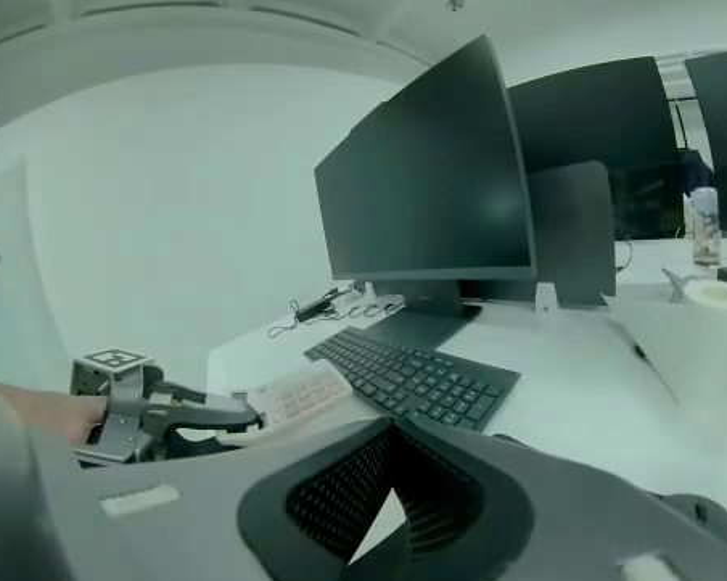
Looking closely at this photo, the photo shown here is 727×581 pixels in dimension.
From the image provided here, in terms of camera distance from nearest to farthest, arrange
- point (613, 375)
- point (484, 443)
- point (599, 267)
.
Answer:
point (484, 443) → point (613, 375) → point (599, 267)

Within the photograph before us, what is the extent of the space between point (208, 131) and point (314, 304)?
1343 millimetres

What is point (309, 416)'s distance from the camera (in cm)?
23.2

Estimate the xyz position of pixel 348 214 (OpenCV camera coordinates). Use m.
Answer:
(-0.036, -0.167, 0.532)

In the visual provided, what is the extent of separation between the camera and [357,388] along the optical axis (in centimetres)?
33.0

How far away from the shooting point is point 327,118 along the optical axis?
64.05 inches

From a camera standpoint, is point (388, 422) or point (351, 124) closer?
point (388, 422)

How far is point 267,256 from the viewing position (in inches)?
56.23

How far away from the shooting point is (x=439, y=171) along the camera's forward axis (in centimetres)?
30.7

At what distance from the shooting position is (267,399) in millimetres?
268

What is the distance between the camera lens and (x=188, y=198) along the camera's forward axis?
121.2cm

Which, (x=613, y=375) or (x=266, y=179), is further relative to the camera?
(x=266, y=179)

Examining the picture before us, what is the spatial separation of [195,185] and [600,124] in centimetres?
169.9

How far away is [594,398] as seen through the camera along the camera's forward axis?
167 mm

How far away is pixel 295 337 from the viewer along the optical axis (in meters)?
0.678

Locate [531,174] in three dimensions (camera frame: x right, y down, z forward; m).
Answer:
(0.265, -0.194, 0.318)

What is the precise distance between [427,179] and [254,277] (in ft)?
4.222

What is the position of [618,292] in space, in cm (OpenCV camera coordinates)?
(47.9, -0.4, 31.3)

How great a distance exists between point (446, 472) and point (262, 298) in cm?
148.2

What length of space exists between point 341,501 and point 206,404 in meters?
0.197

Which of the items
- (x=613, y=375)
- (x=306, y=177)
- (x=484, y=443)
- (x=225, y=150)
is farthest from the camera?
(x=306, y=177)

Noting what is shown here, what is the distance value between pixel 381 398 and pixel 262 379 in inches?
11.90

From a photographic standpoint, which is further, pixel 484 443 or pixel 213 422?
pixel 213 422
